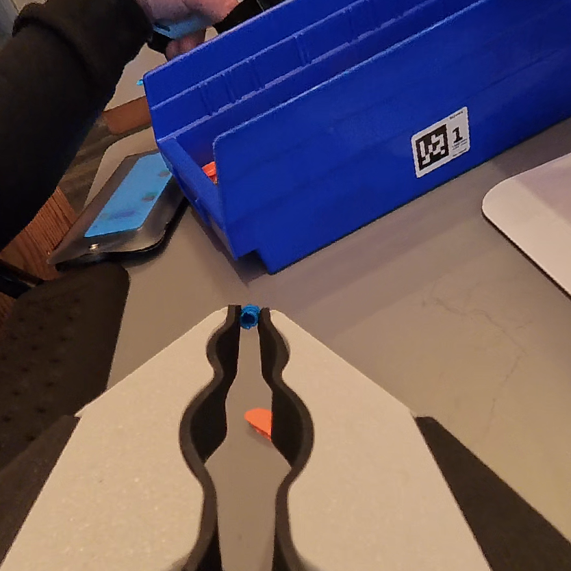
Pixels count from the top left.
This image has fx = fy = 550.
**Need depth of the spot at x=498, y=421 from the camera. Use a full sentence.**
The camera depth at the spot at x=498, y=421 is 9.4 in.

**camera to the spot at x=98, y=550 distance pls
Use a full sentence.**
The range from the camera to the spot at x=98, y=550 is 2.6 in.

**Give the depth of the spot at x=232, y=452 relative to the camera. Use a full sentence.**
The distance between the lens and the spot at x=232, y=452 is 10.5 in.

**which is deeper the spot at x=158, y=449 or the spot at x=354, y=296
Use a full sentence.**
Of the spot at x=158, y=449 and the spot at x=354, y=296, the one sitting further away is the spot at x=354, y=296.

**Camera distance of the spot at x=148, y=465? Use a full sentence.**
The range from the camera to the spot at x=148, y=465 is 3.2 in.

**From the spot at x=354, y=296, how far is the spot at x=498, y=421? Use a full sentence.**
The Euclidean distance from the spot at x=354, y=296 to the spot at x=498, y=421 measures 4.8 in.

